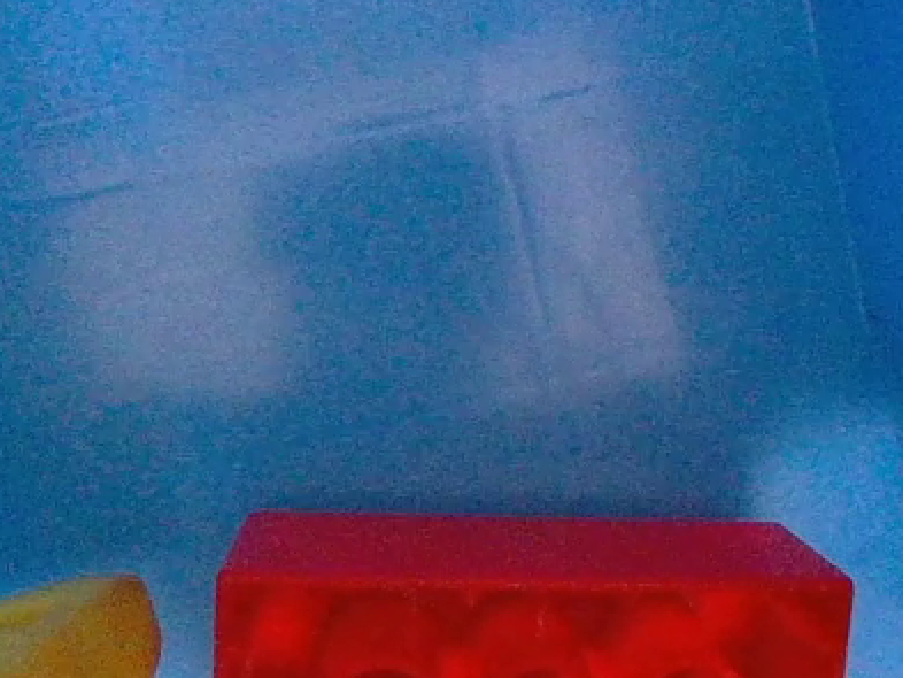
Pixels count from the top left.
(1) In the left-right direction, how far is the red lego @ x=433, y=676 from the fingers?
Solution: left by 1.1 cm
